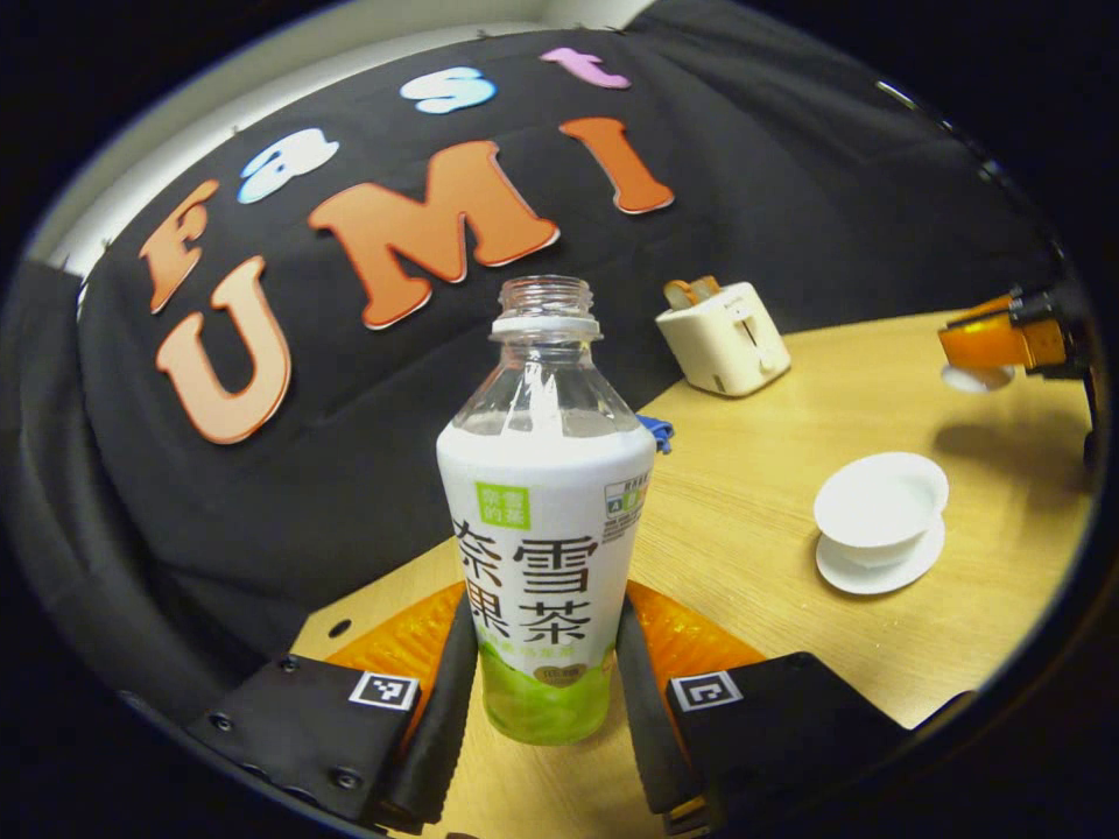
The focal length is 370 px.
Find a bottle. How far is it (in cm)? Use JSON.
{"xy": [544, 444], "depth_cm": 7.7}
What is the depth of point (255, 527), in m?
0.496
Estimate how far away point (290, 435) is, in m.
0.503
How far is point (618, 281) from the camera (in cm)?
58.6
